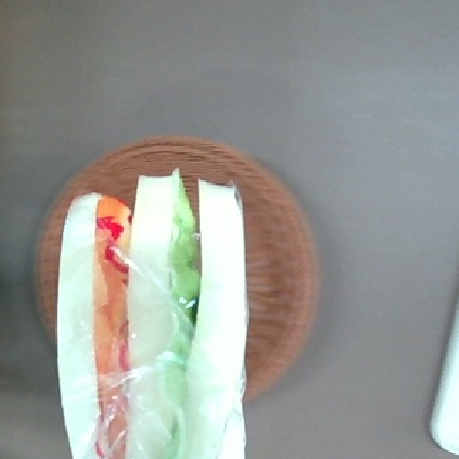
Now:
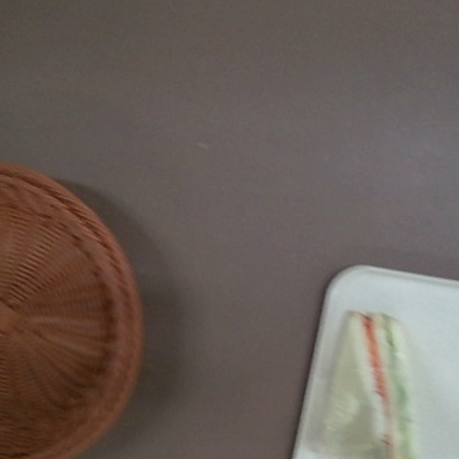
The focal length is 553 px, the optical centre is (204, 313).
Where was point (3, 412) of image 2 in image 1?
hidden
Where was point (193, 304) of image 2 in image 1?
[349, 260]
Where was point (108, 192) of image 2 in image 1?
[273, 161]
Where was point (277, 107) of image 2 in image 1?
[431, 78]
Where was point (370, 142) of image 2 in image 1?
out of view
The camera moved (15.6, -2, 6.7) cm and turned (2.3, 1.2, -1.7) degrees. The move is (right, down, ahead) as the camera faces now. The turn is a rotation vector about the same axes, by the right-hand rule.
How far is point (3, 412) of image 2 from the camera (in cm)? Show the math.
In image 1: hidden, so can't triangulate
Depth by eye ≈ 55.6 cm
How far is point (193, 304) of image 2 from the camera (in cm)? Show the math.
In image 1: (349, 260)
Lens distortion: small
Corrected for the turn = (349, 260) rotated by (-2.3, -1.2, 1.7) degrees = (337, 287)
Shift in x = 337 - 193 = 144 px
Pixels from centre = 337 - 204 = 133 px
Depth = (focal length × move right - pixels from centre × move ahead) / shift = (553 × 15.6 - 133 × 6.7) / 144 = (8626.8 - 891.1) / 144 = 7735.7 / 144 = 53.7 cm
